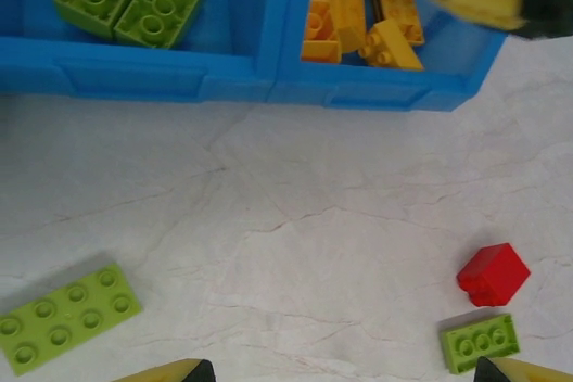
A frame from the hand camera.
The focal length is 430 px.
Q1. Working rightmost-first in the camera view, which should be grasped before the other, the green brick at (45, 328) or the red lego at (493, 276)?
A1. the red lego

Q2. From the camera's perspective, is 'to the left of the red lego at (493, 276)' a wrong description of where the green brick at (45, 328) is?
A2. no

